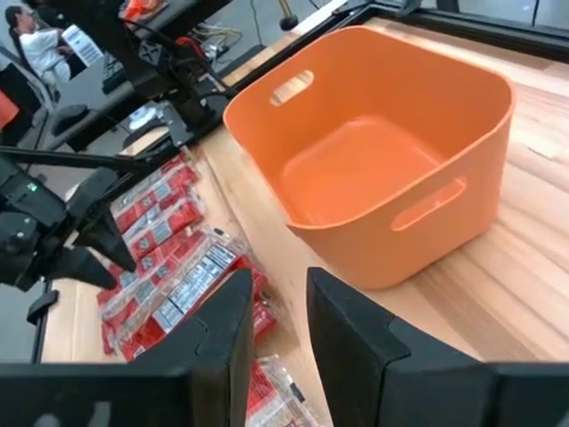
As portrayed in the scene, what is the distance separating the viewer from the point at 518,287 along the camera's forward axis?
0.30 meters

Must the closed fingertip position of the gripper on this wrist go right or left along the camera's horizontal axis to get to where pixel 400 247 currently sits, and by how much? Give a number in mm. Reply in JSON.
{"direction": "right", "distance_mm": 84}

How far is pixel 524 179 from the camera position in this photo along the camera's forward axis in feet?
1.17

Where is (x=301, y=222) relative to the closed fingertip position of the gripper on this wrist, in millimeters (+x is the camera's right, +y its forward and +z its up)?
(18, 320, 9)

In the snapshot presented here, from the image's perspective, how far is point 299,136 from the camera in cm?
49.6

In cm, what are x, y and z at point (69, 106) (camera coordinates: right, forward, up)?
(-56.6, 95.7, 28.3)

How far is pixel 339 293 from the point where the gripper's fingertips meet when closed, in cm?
2.5

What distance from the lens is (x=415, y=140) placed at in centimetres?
43.9

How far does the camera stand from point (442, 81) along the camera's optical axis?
1.128 ft

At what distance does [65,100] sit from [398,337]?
50.71 inches

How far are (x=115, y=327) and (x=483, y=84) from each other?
1.448 ft

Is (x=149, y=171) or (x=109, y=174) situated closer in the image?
(x=109, y=174)

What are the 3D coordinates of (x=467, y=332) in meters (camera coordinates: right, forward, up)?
(0.134, 0.294, -0.088)

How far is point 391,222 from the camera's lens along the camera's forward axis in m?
0.27

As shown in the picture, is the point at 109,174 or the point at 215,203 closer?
the point at 109,174

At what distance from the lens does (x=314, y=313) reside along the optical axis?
3.84 inches

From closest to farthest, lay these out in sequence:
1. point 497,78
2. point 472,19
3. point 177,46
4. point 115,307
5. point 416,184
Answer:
point 416,184 < point 497,78 < point 115,307 < point 472,19 < point 177,46

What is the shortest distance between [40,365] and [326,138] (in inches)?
19.37

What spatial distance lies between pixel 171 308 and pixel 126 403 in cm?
38.9

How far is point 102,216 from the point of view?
15.37 inches

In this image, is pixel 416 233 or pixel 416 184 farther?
pixel 416 233

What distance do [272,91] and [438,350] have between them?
429 millimetres

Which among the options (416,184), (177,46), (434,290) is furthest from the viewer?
(177,46)

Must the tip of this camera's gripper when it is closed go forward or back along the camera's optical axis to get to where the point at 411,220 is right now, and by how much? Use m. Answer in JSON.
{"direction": "forward", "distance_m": 0.174}

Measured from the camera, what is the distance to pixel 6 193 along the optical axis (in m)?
0.33

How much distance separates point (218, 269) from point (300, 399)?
16.1 centimetres

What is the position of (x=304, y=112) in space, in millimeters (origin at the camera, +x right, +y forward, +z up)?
(23, 481, 126)
